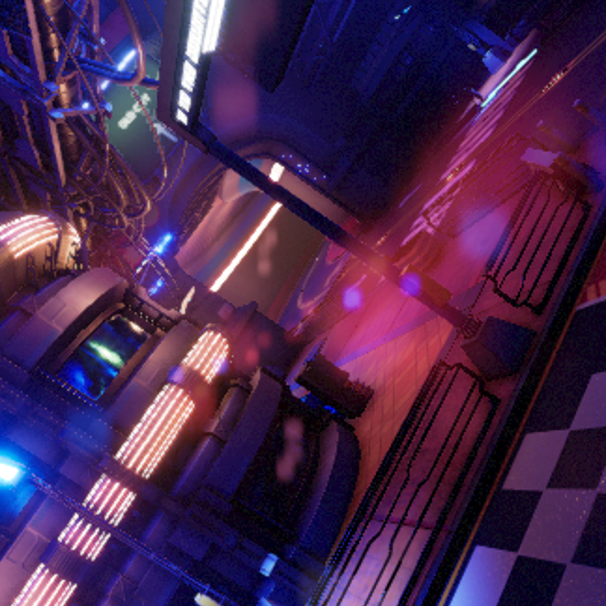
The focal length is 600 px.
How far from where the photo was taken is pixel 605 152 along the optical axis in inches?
500

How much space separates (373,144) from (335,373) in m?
28.3

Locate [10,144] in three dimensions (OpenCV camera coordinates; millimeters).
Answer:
(-9039, -4795, 18352)

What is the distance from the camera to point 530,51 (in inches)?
1114

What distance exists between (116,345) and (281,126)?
31.0m

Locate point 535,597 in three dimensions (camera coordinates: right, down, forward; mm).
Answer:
(2609, 3337, 6667)

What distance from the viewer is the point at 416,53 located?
36589mm

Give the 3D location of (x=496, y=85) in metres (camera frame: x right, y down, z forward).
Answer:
(9.58, -10.71, 31.01)

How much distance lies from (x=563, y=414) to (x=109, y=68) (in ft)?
37.5

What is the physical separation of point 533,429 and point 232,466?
5.98 m

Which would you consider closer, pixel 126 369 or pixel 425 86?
pixel 126 369

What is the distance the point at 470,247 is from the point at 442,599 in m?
10.8

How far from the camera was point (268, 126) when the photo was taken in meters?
41.4

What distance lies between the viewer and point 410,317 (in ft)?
59.1

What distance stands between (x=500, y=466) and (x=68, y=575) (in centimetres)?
733

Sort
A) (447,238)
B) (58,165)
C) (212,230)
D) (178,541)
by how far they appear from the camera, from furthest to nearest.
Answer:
(212,230) > (447,238) > (58,165) > (178,541)

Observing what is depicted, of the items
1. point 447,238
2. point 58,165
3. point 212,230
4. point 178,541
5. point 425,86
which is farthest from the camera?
point 212,230

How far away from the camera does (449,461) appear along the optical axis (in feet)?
30.5

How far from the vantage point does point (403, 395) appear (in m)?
14.2

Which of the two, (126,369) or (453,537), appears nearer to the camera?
(453,537)

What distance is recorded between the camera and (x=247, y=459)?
1228cm

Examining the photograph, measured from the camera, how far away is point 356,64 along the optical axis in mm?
39513

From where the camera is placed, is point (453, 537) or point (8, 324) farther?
point (8, 324)
